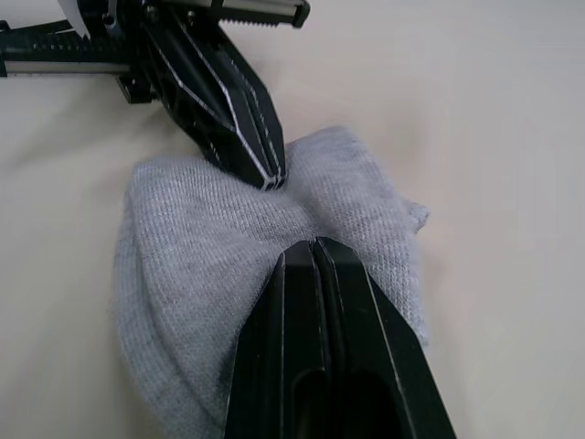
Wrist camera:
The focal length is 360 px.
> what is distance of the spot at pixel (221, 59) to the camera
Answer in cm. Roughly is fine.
Roughly 12 centimetres.
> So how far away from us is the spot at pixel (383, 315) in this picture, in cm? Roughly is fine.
Roughly 7 centimetres.
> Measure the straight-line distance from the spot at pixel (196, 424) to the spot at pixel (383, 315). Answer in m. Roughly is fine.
Roughly 0.04 metres.
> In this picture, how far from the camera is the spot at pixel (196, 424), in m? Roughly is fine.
Roughly 0.07 metres.
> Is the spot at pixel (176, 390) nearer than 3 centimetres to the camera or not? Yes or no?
No.
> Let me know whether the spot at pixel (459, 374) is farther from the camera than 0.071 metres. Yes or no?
Yes.
